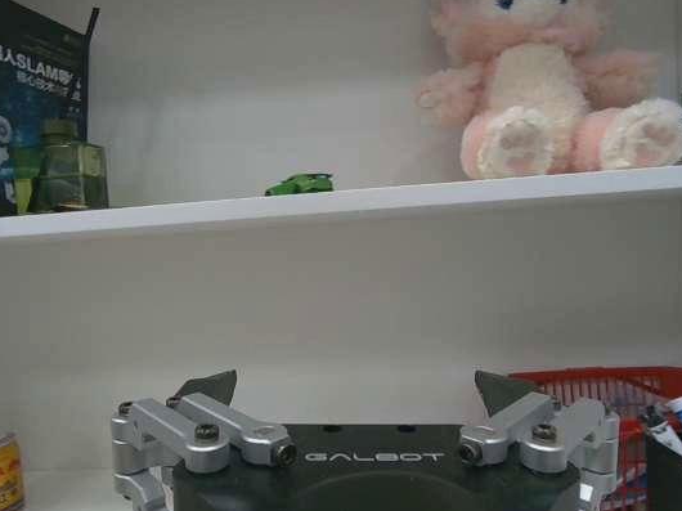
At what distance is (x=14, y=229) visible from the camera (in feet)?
1.483

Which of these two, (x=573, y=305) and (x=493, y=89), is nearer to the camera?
(x=493, y=89)

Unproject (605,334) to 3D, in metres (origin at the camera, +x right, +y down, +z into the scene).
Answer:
(0.344, 0.103, 0.655)

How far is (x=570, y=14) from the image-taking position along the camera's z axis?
535 mm

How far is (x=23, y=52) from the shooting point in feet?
1.927

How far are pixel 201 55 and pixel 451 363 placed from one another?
0.530 metres

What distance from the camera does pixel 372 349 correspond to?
2.214 feet

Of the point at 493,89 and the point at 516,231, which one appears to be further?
the point at 516,231

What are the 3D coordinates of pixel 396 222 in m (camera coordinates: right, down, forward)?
(0.073, -0.043, 0.666)

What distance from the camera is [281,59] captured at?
2.193 ft

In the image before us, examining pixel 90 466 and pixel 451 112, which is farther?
pixel 90 466

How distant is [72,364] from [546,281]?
66.4 cm

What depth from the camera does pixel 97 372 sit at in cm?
70.4

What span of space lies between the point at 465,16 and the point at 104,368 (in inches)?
25.65

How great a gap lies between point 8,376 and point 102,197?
34.0cm

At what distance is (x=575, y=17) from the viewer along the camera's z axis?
1.760 feet

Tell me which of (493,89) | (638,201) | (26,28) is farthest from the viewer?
(638,201)

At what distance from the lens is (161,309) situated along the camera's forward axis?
2.277 feet

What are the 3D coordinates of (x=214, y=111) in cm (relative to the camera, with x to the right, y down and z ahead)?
(-17.1, -19.4, 67.8)

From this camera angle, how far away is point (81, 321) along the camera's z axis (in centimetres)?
70.3

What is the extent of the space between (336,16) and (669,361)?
24.53 inches

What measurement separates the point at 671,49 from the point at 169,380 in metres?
0.782

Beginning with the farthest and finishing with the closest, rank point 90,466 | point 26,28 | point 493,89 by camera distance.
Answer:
point 90,466 → point 26,28 → point 493,89
